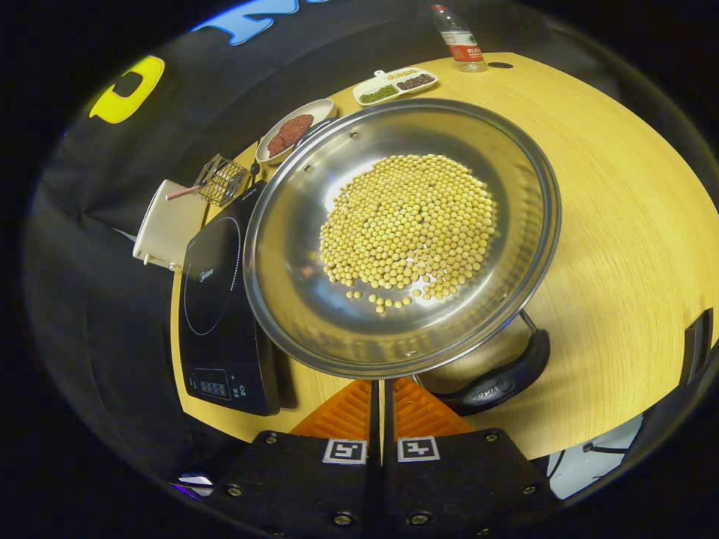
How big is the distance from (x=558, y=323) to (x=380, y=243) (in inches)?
6.84

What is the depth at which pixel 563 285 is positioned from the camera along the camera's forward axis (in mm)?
145

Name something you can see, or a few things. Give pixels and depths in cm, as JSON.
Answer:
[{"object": "cooktop", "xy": [218, 299], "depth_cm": 29.2}]

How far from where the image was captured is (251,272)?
212mm

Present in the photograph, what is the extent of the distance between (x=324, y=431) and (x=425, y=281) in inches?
5.57

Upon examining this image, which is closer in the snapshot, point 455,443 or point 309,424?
point 455,443

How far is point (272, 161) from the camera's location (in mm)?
395

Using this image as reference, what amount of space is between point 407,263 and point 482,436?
15.6cm

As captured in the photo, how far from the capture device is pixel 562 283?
14.6cm

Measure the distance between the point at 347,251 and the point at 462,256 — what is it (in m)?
0.105

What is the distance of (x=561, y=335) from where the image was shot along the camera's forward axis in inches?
5.28

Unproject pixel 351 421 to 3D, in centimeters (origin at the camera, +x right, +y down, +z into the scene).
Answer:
(-0.5, 7.4, 8.5)

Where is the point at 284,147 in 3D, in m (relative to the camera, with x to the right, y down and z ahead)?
(-0.155, -0.279, 0.413)

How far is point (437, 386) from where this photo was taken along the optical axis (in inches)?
6.82

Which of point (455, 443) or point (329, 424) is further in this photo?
point (329, 424)

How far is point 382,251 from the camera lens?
20.7 cm

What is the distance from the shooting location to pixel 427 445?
0.058 meters

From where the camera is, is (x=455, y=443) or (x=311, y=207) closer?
(x=455, y=443)
